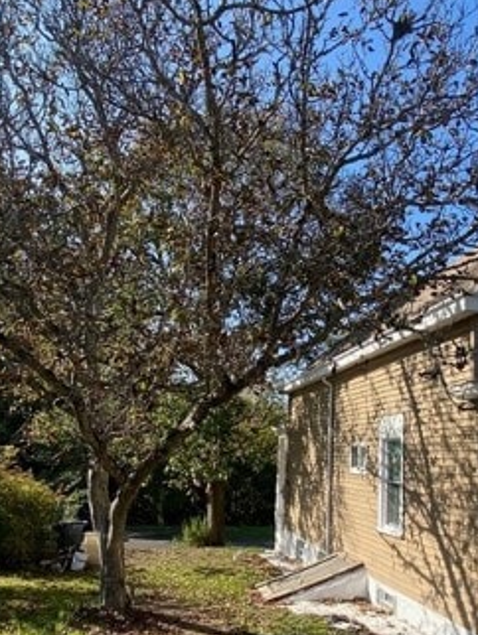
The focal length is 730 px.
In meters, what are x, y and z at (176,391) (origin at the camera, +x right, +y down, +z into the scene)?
(-0.74, 0.91, 8.76)

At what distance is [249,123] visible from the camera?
278 inches

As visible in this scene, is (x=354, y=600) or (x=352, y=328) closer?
(x=352, y=328)

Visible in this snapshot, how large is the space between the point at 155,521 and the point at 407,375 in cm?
1435

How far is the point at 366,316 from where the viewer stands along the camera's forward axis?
775cm

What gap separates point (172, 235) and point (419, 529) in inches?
214

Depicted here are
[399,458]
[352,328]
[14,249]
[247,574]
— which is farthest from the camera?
[247,574]

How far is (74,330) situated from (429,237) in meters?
3.67

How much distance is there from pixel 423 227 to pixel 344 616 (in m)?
5.86

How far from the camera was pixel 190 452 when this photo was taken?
1737 cm

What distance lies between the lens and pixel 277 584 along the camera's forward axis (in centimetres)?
1152

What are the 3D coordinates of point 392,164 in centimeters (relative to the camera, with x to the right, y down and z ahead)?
(152, -148, 743)

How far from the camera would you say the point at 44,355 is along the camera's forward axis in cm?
875

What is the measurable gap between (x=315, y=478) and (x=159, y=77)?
10670 millimetres

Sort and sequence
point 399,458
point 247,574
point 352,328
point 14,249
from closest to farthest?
point 14,249 < point 352,328 < point 399,458 < point 247,574

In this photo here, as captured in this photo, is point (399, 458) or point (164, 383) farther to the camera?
point (399, 458)

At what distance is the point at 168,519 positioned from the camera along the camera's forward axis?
77.4 ft

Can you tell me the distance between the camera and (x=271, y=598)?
11.0 metres

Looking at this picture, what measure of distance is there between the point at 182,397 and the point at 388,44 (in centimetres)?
460

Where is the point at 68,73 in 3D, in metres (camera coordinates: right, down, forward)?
(-1.58, -2.24, 7.21)

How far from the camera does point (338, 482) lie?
1388 cm

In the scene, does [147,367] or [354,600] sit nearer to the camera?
[147,367]

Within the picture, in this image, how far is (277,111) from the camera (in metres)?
7.25
